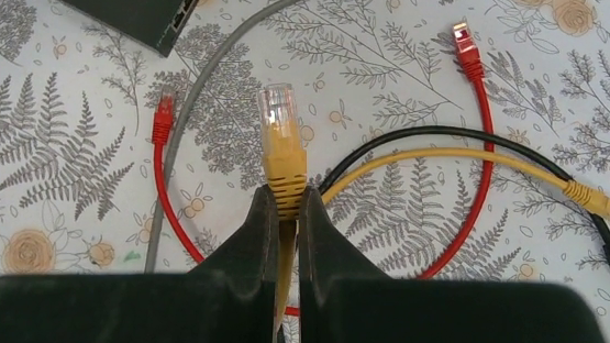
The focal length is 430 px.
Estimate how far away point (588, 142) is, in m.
0.305
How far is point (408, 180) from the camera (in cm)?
31.0
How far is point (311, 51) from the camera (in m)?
0.323
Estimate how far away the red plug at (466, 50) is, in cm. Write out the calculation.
Physical span ~ 4.3 cm
Opposite edges: (458, 23), (477, 81)
Span in pixels = sqrt((477 - 458)**2 + (81 - 23)**2) = 61 px
Depth = focal length * physical span / span in pixels = 430 * 4.3 / 61 = 30.3 cm
